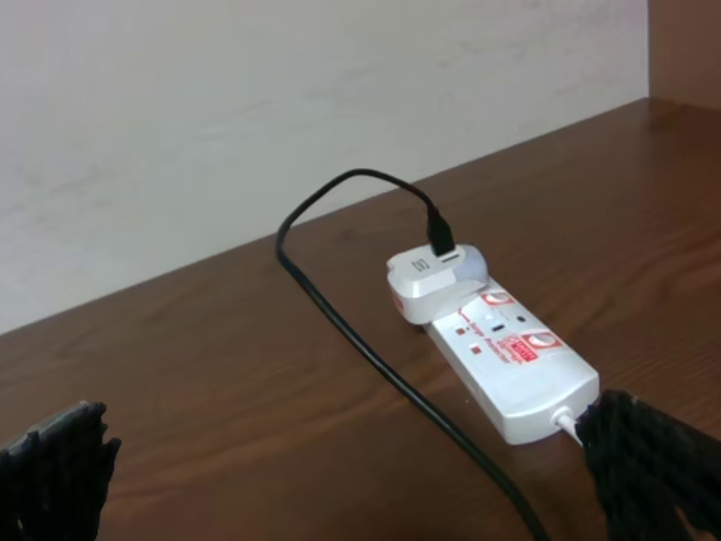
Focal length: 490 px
Q1. How far is the spot at pixel (697, 155) from where the picture was taken?
A1. Roughly 514 millimetres.

Q2. From the spot at pixel (663, 450), how far is the spot at pixel (250, 487)?
A2. Roughly 268 millimetres.

Q3. Estimate the camera's range to the spot at pixel (672, 154).
A3. Roughly 531 millimetres.

Q4. What's the z-distance of the spot at pixel (663, 450) from the camera?
A4. Roughly 79 millimetres.

Q5. How much is the distance from the spot at pixel (89, 284) to the spot at pixel (697, 155)?
A5. Roughly 696 millimetres.

Q6. Quick one: depth of the spot at pixel (250, 487)?
A6. Roughly 297 millimetres.

Q7. Looking at this photo, what's the depth of the spot at pixel (89, 284)?
A7. Roughly 582 millimetres.

